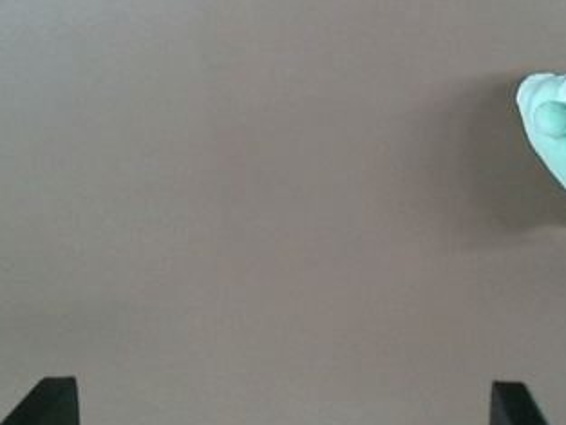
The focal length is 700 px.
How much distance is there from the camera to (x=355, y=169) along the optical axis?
0.579m

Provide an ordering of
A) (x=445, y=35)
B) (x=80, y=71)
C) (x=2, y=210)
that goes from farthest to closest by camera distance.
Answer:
(x=2, y=210) → (x=80, y=71) → (x=445, y=35)

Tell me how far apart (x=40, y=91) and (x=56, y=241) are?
129 millimetres

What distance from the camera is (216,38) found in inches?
22.17

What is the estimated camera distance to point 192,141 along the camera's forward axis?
58.7cm

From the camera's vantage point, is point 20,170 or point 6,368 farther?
point 6,368

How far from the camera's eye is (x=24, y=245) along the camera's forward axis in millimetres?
626

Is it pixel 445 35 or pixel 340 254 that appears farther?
pixel 340 254

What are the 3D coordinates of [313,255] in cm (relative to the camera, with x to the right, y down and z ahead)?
(2.7, 3.6, 60.3)

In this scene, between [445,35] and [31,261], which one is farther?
[31,261]

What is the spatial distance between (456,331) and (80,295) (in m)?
0.328

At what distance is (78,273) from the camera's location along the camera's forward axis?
0.628m

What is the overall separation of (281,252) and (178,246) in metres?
0.088

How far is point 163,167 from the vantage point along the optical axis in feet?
1.954

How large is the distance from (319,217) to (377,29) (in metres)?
0.163

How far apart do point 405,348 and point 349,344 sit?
0.049m

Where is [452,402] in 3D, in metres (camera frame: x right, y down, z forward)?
(0.151, 0.167, 0.625)

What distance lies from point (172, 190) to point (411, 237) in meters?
0.205

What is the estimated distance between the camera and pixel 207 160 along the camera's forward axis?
0.590 m

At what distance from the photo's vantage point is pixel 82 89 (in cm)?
58.5

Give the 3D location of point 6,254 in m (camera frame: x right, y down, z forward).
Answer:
(-0.238, 0.034, 0.630)

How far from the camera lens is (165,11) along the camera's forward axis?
561 mm

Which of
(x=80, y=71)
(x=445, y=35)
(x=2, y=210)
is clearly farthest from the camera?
(x=2, y=210)
